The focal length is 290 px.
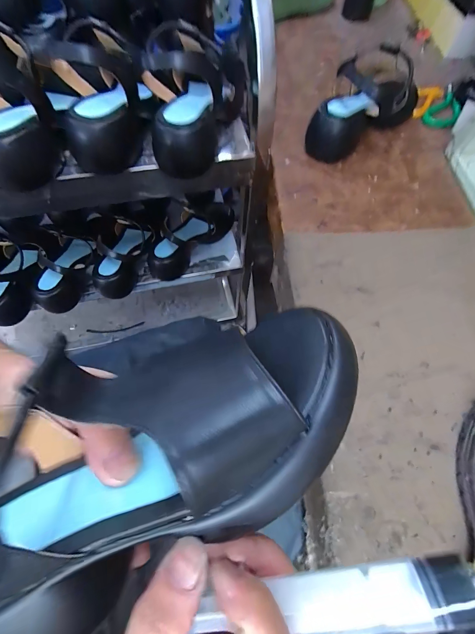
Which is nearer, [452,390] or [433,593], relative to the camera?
[433,593]

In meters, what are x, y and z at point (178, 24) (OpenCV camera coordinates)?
(-0.069, -0.344, 0.340)

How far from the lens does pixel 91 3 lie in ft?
1.488

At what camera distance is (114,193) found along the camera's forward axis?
1.362 feet

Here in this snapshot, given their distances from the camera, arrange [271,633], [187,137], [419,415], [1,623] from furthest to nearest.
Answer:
[187,137] > [419,415] > [1,623] > [271,633]

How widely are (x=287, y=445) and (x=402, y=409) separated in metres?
0.239

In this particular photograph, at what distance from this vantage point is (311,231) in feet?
1.320

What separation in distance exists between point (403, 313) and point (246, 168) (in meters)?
0.304

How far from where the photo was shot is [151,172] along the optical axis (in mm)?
399

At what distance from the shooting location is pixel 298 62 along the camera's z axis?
620 millimetres

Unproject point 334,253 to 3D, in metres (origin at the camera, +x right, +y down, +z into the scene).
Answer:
(0.129, -0.084, 0.385)

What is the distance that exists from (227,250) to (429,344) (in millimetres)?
460

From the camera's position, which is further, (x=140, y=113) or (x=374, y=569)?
(x=140, y=113)

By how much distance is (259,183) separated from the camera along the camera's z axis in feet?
1.570

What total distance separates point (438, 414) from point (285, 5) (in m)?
0.973

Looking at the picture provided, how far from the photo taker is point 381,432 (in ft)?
0.978

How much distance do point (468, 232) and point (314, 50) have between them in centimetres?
51.6

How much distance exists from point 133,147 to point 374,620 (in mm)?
477

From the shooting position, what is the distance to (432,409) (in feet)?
1.018

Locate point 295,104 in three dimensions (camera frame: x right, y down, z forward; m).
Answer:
(0.115, -0.424, 0.574)

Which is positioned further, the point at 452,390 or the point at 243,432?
the point at 452,390

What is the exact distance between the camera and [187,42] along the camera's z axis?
360 millimetres

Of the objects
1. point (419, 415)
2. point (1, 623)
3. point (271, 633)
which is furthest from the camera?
point (419, 415)
